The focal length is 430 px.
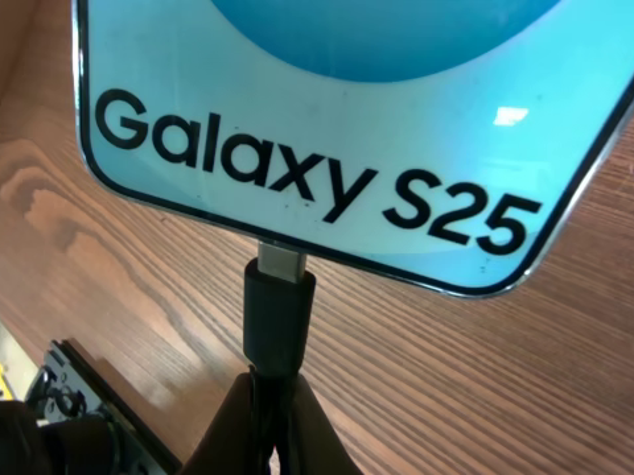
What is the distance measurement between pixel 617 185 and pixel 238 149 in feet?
0.953

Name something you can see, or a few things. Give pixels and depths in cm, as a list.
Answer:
- charger [276, 310]: 8.4 cm
- phone [382, 79]: 5.6 cm

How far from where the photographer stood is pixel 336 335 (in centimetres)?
34.1

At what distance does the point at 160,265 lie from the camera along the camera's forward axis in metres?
0.437

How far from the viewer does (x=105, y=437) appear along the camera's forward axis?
38.0cm

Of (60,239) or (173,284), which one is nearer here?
(173,284)

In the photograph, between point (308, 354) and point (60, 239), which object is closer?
point (308, 354)

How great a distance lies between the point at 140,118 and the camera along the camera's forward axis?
0.202ft

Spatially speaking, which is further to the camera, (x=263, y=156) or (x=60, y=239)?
(x=60, y=239)

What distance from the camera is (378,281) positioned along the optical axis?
0.333 metres

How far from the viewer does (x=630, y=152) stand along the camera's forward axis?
278 mm

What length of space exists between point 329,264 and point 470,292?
286 mm

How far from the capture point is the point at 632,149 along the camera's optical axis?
10.94 inches

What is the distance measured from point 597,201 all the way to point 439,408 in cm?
16.6

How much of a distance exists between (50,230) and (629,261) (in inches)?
23.67

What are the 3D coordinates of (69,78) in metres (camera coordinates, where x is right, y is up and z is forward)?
(-0.353, 0.228, 0.574)

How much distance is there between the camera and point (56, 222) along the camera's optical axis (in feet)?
1.756

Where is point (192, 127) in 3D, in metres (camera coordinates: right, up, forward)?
(-0.018, 0.016, 0.061)
